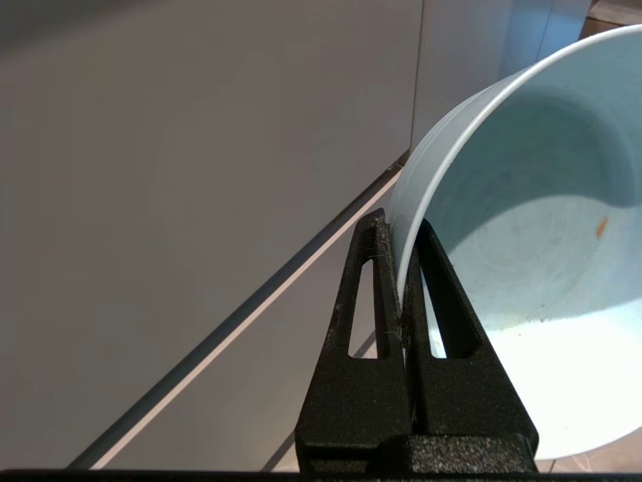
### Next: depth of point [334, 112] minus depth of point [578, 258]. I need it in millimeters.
173

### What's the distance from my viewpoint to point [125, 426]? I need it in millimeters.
343

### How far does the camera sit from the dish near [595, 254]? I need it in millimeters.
214

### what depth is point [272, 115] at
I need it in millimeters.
333

